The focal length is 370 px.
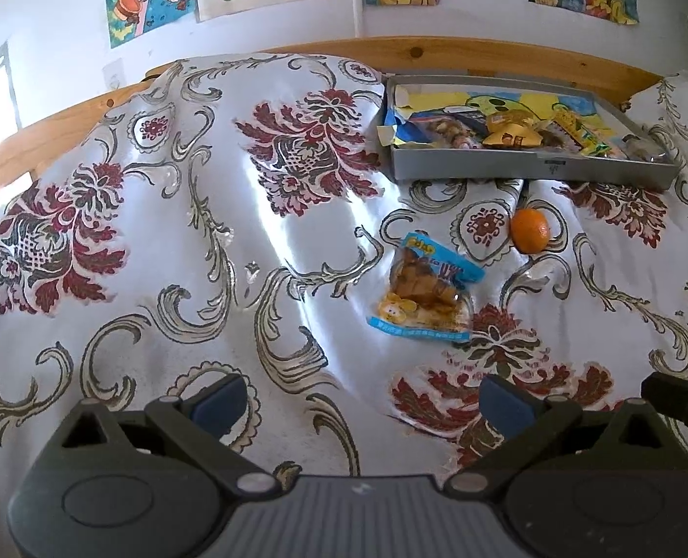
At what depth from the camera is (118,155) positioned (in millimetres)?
302

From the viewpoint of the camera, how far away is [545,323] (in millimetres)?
245

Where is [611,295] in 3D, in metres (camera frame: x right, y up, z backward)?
(0.229, -0.013, -0.251)

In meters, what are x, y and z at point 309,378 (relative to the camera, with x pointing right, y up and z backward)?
(-0.019, -0.055, -0.196)

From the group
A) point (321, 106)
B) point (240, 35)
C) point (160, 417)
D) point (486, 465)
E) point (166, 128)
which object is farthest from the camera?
point (240, 35)

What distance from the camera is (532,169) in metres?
0.318

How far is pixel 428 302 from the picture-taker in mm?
264

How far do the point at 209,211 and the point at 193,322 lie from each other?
0.304 feet

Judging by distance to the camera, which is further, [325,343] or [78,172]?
[78,172]

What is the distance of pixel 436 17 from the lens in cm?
48.6

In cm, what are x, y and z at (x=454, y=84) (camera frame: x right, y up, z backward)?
(16.6, 30.0, -48.3)

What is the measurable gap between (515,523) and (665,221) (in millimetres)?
383

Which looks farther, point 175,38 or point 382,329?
point 175,38

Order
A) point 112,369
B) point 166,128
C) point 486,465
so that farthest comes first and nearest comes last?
point 166,128
point 112,369
point 486,465

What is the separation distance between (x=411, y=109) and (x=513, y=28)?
0.915ft

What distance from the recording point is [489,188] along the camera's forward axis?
0.340 metres

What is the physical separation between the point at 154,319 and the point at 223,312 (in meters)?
0.051

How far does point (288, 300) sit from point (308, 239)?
0.266ft

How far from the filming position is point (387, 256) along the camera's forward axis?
29.0cm

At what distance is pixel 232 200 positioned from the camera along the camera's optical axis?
0.914 feet

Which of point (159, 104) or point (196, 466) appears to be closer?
point (196, 466)

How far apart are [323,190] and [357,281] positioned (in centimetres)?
9.7

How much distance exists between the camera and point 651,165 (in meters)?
0.278
